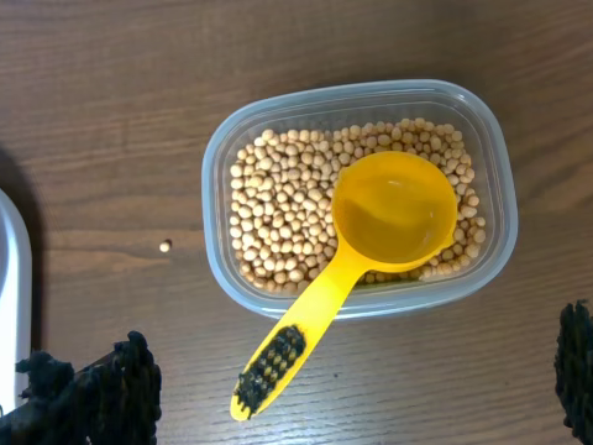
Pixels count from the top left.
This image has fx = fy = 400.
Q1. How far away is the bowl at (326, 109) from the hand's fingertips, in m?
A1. approx. 0.16 m

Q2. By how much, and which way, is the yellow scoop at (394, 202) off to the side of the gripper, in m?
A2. right by 0.03 m

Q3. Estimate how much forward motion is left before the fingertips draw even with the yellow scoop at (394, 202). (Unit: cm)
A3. approx. 13 cm

